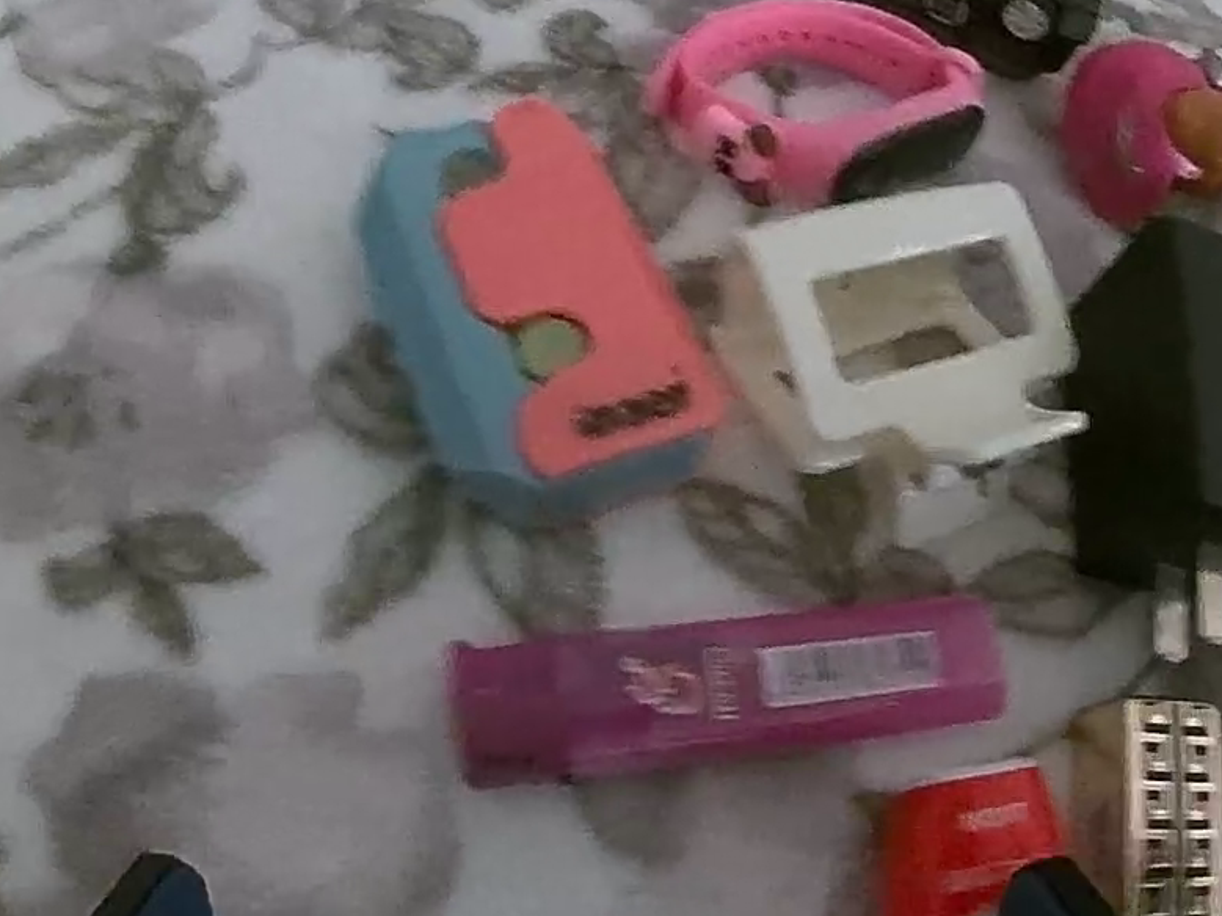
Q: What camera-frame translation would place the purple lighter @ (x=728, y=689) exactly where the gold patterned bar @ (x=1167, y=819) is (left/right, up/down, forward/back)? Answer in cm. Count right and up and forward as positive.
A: 6.8, -2.1, -0.6
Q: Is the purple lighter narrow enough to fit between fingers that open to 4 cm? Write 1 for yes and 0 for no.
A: 1
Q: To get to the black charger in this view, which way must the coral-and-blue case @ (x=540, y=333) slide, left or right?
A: right
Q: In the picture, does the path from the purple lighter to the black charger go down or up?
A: up
